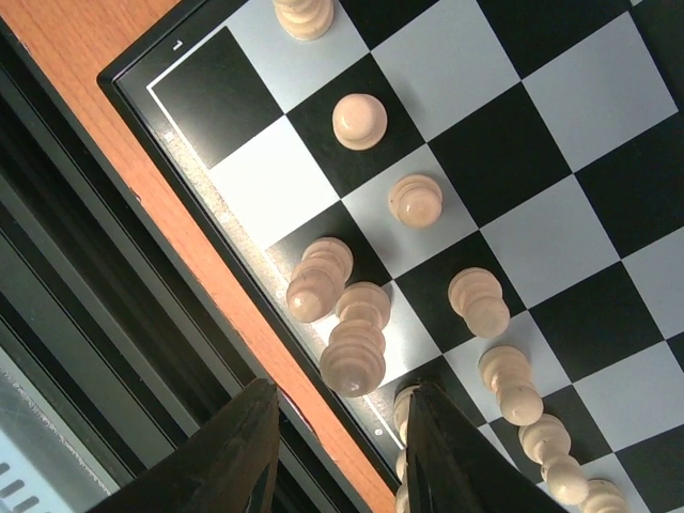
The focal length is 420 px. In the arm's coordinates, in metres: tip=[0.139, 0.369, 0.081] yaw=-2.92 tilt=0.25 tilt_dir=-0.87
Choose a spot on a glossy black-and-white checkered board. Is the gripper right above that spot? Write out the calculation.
Glossy black-and-white checkered board: at (535, 107)
Spot straight below the gripper: (349, 392)
Offset right in the picture ≈ 0.049 m
Offset up in the picture ≈ 0.070 m
Picture right, in the arm's axes = (cos(yaw), sin(yaw)) = (cos(-2.92), sin(-2.92)) = (-0.976, -0.220)
Picture up, in the arm's axes = (-sin(yaw), cos(yaw)) = (0.220, -0.976)
Move = offset right × picture right + offset up × picture up = 0.049 × (-0.976, -0.220) + 0.070 × (0.220, -0.976) = (-0.032, -0.079) m
Goal = tip + move = (0.139, 0.369) + (-0.032, -0.079) = (0.107, 0.290) m
Distance to move = √((-0.032)² + (-0.079)²) = 0.085 m
Lined up (within 0.02 m)? 0.085 ≥ 0.02, so no
